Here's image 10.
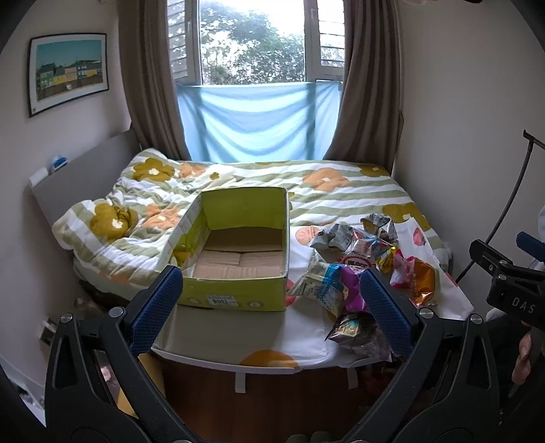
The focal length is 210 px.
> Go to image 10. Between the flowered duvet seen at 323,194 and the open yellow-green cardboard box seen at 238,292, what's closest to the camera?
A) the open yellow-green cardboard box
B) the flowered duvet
A
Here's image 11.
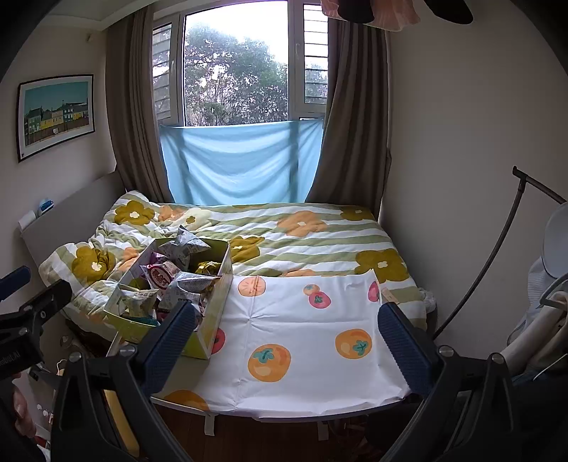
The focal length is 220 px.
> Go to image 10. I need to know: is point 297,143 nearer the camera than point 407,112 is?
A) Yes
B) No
B
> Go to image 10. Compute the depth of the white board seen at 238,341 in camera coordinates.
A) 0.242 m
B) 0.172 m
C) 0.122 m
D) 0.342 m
D
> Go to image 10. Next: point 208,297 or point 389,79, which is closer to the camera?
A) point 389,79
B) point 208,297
B
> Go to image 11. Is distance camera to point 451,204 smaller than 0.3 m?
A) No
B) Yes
A
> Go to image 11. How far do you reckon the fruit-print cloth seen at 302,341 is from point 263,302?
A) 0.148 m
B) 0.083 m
A
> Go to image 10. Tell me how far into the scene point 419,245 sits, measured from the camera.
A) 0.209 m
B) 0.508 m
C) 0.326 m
B
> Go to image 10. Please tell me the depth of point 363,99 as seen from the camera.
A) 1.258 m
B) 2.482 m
A
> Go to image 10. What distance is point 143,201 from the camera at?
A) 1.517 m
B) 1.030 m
B
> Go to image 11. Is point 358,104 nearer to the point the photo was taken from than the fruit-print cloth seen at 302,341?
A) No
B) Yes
A
